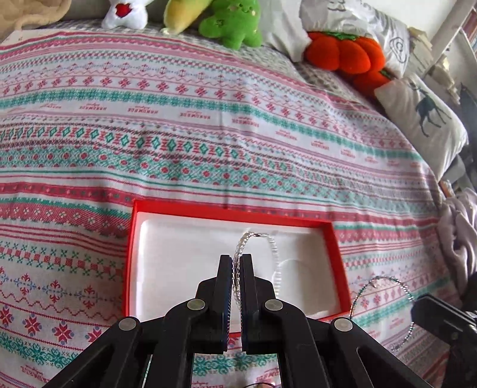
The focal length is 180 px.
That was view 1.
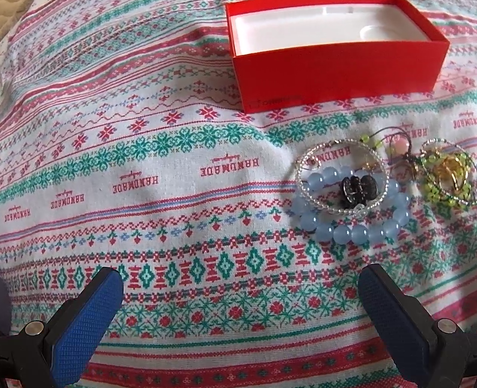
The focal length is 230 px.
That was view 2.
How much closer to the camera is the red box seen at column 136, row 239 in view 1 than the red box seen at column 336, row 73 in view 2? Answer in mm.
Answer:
41 millimetres
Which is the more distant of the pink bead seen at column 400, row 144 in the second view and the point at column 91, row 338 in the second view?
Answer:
the pink bead seen at column 400, row 144 in the second view
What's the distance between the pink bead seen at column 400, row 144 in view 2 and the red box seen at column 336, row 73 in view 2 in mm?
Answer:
approx. 73 millimetres
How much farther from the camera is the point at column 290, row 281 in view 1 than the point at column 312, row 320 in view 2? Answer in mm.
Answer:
41 millimetres
